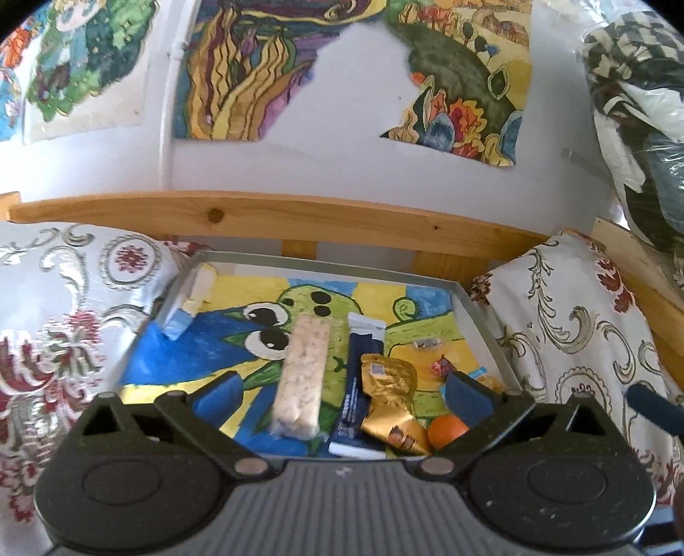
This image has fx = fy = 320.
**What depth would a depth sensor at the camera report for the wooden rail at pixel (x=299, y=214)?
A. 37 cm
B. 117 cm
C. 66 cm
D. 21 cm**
A. 37 cm

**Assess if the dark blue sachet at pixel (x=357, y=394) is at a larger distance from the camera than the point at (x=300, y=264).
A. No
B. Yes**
A. No

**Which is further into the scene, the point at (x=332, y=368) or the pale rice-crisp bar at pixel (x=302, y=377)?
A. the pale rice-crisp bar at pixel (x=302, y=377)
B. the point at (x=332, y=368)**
B. the point at (x=332, y=368)

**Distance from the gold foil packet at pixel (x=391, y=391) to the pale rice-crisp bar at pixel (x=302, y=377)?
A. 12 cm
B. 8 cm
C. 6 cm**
B. 8 cm

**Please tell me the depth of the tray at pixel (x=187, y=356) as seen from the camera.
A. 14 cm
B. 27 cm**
B. 27 cm

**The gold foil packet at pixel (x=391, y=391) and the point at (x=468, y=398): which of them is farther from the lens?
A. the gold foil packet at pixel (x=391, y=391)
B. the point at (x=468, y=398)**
A. the gold foil packet at pixel (x=391, y=391)

